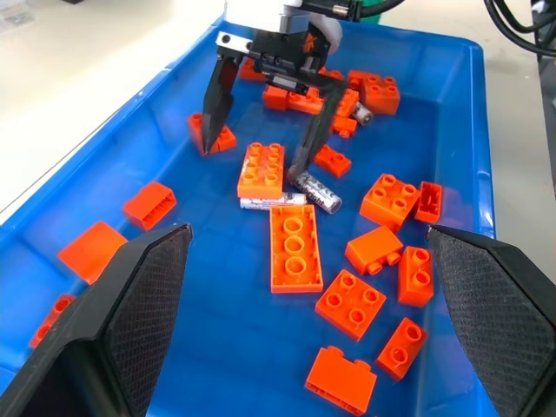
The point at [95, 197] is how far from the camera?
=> Roughly 0.201 m
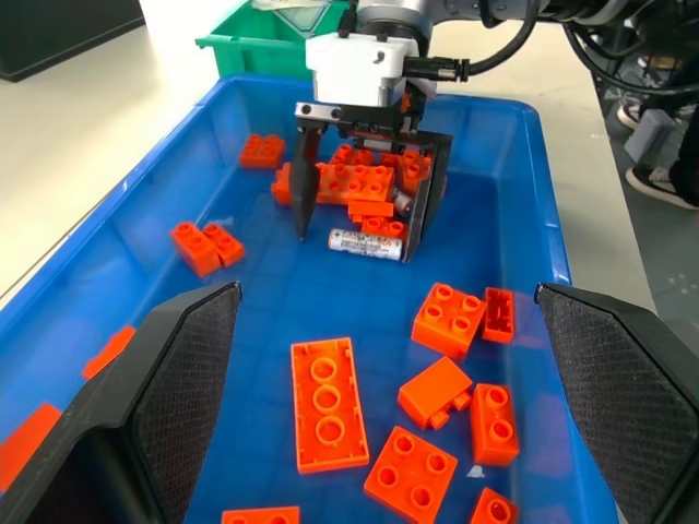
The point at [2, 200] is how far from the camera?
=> Roughly 0.306 m
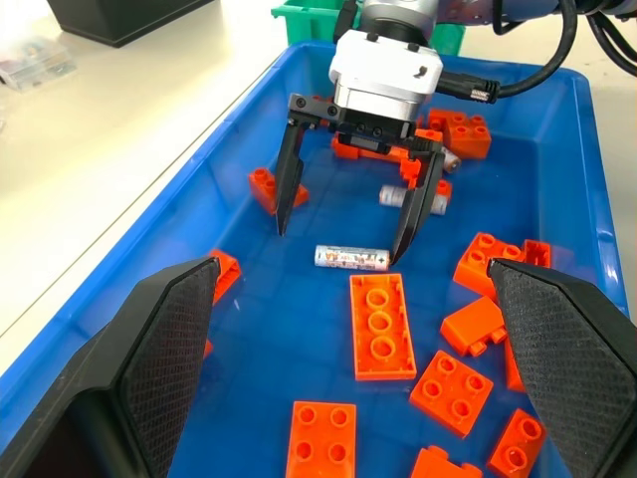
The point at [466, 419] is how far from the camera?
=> Roughly 0.173 m
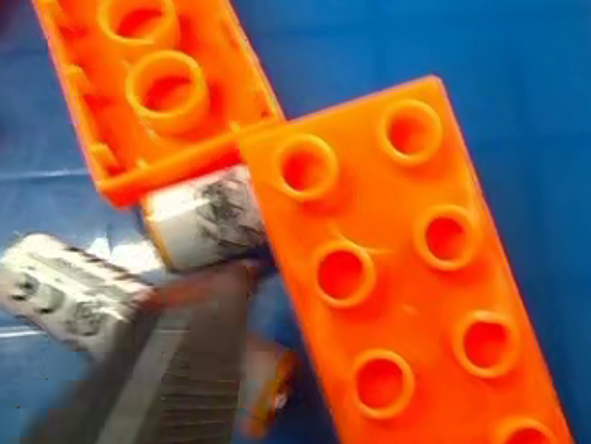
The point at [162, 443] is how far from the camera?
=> Roughly 0.069 m
